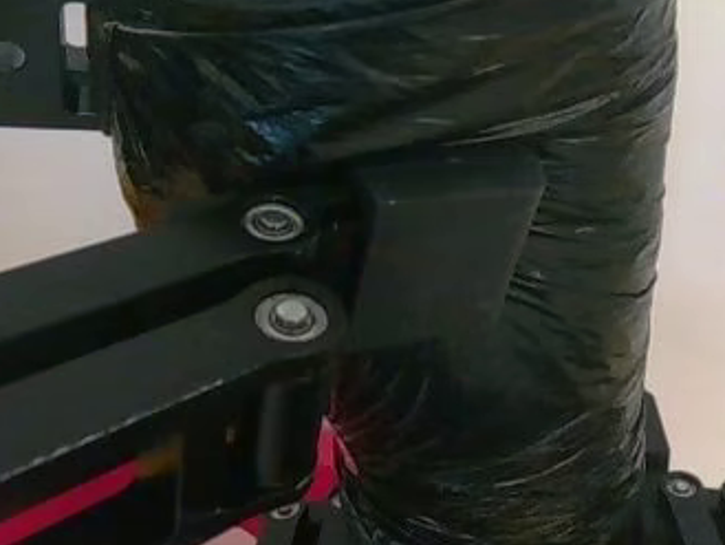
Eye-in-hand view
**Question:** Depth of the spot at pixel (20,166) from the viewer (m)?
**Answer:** 0.32 m

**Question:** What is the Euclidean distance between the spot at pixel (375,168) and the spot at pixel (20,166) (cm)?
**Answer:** 25 cm

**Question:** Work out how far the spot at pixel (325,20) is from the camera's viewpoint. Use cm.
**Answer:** 9 cm

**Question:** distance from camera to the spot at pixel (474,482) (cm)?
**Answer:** 12 cm

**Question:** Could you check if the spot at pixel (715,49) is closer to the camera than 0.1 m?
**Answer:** no

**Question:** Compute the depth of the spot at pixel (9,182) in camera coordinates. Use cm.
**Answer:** 32 cm

